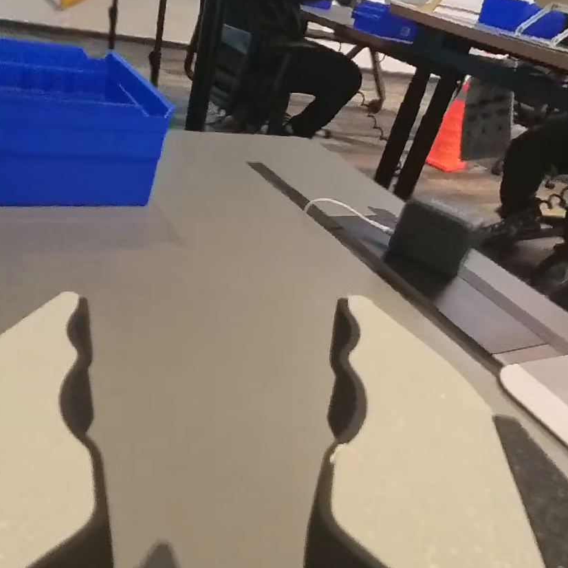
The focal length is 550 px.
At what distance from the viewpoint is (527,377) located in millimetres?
468

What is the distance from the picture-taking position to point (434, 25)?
2.134m

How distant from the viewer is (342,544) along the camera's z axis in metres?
0.068

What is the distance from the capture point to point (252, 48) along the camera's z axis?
238.6 centimetres

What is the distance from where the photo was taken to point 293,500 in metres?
0.299

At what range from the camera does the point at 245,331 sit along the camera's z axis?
427 mm
